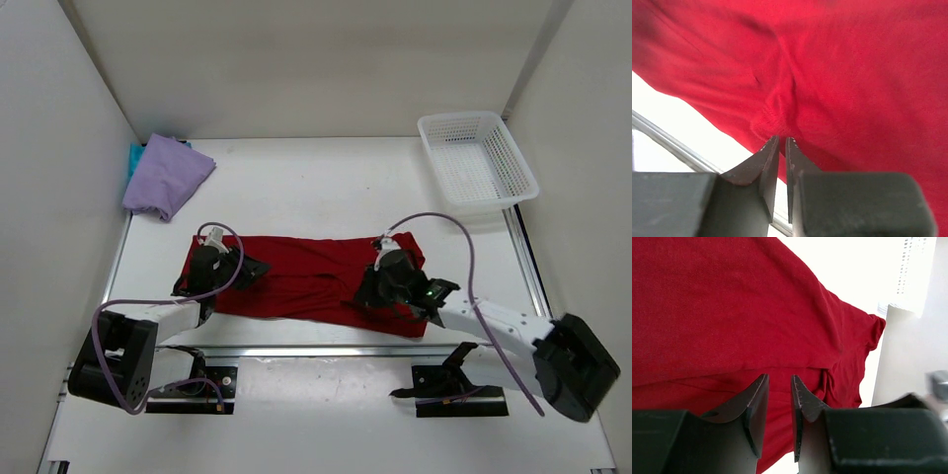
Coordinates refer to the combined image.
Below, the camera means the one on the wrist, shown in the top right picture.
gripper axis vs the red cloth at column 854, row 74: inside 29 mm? nope
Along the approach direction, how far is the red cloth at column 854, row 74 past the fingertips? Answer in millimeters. 37 mm
